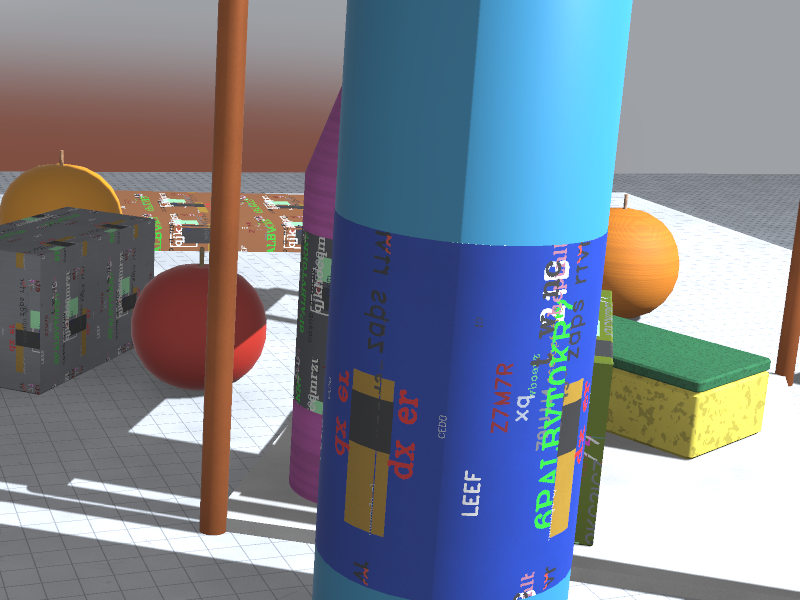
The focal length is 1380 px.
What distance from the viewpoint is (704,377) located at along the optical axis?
0.667m

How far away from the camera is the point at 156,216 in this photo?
42.92 inches

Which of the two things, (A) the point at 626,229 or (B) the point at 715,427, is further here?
(A) the point at 626,229

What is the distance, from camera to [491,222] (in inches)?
15.77

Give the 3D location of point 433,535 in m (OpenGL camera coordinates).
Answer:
(0.010, -0.073, -0.425)

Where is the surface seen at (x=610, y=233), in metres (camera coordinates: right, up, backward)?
(0.140, 0.044, -0.919)

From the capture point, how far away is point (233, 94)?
20.44 inches

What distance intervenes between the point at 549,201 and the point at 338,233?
70mm

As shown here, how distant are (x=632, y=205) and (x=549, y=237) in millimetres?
1027

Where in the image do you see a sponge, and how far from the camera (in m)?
(683,390), 0.667 m

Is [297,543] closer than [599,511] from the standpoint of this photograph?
Yes

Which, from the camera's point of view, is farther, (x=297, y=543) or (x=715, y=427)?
(x=715, y=427)

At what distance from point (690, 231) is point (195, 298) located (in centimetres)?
69.9

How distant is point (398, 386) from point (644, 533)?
206mm

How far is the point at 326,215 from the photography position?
1.833 ft

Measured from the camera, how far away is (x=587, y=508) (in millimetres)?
559

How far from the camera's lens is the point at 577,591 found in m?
0.536

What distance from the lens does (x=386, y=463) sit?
1.395 ft
